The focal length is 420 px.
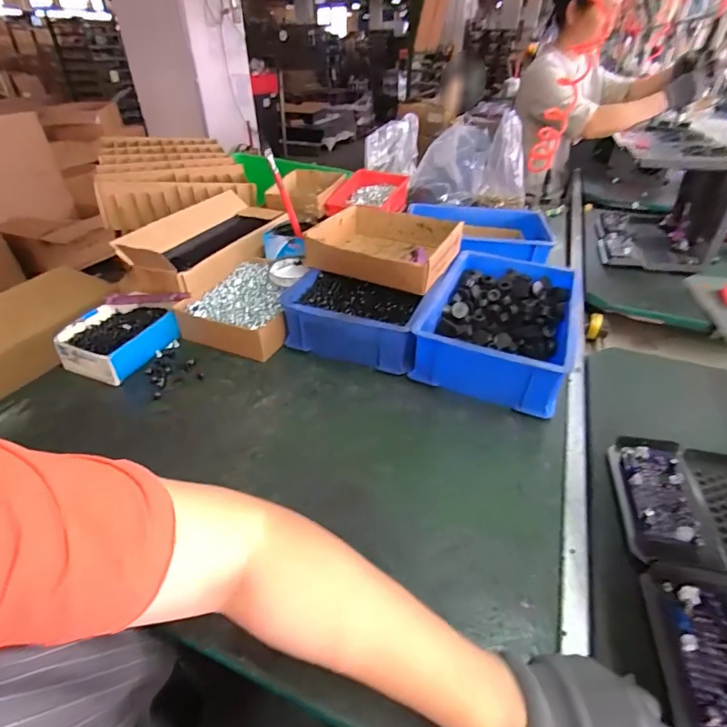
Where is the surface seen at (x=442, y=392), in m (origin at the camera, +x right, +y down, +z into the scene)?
(0.107, 0.039, 0.565)

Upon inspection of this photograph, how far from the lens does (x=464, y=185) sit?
1081mm

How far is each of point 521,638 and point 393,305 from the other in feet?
1.473

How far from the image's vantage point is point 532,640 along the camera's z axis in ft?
1.093

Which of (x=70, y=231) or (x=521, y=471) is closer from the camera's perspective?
(x=521, y=471)

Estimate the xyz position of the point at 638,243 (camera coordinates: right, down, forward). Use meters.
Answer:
(0.605, -0.264, 0.914)

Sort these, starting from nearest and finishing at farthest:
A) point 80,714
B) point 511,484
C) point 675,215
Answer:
point 80,714, point 511,484, point 675,215

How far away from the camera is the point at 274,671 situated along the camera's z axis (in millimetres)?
318

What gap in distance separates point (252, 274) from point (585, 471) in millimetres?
590

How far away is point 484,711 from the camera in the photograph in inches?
9.70

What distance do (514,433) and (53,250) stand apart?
2.382 m

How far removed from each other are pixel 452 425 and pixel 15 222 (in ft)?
8.086

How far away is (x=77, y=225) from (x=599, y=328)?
238.8 centimetres

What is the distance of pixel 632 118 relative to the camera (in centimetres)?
126.6

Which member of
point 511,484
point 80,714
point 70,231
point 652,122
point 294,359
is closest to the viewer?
point 80,714

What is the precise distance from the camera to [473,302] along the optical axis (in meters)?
0.671

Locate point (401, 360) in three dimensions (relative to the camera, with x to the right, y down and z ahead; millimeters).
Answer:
(52, -3, 576)

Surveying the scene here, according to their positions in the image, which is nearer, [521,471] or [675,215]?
[521,471]

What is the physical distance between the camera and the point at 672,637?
31.8 cm

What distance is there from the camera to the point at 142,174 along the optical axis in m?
0.920

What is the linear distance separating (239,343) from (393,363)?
0.232 meters

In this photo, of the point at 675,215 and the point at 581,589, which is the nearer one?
the point at 581,589

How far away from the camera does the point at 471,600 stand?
1.181 feet
